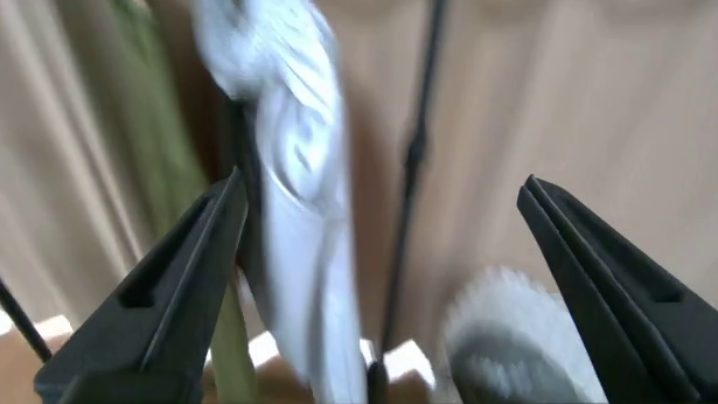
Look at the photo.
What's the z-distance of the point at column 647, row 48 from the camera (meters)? Roughly 0.568 meters.
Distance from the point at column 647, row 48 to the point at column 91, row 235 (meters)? 1.084 meters or so.
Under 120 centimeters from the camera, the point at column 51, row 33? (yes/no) yes
